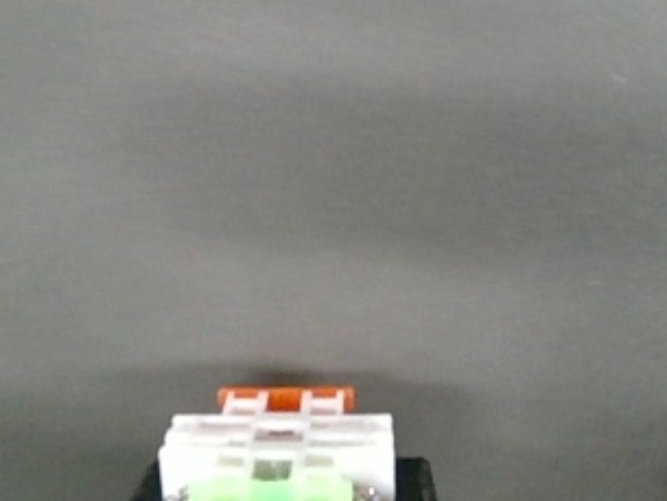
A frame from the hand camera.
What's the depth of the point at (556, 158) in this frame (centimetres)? Approximately 15.1 centimetres.
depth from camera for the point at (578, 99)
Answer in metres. Roughly 0.148 metres.
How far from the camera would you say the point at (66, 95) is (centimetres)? 14.8 centimetres from the camera.
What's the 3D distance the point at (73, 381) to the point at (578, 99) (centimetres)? My estimate is 10.9 centimetres.
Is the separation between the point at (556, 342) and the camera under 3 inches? No
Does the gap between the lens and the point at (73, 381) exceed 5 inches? Yes
